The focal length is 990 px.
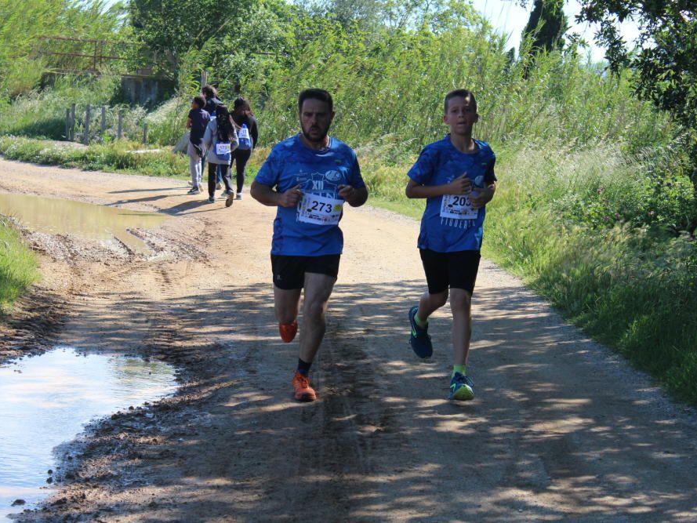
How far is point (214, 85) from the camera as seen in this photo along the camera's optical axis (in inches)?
1273

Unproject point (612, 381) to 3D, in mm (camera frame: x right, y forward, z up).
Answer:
(1891, 7086, -859)

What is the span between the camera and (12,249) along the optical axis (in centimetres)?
1044

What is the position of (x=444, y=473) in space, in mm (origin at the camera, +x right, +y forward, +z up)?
(475, 4906, -1054)

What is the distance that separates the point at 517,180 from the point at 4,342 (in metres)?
11.9

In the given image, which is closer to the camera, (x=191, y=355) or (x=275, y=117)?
(x=191, y=355)

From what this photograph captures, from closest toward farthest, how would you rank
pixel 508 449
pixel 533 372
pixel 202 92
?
pixel 508 449 < pixel 533 372 < pixel 202 92

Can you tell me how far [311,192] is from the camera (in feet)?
19.6

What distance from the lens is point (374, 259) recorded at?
12331 mm

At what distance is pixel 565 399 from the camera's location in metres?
6.49

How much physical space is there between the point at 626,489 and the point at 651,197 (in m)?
9.59

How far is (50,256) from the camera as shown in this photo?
11.6m

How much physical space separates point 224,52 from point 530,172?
65.5 feet

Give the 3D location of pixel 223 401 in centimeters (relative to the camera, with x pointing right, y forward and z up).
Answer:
(-77, 613, -87)

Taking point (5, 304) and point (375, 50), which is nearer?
point (5, 304)

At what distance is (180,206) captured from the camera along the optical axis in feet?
55.3

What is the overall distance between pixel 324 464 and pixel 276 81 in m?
23.3

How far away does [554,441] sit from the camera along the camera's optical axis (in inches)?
218

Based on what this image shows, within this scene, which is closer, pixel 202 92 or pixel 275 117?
pixel 202 92

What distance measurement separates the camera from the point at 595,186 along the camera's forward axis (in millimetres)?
15830

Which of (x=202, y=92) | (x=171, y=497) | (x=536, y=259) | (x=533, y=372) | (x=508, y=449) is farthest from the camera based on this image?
(x=202, y=92)

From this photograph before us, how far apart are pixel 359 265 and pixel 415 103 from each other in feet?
48.7

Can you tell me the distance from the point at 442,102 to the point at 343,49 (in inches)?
161
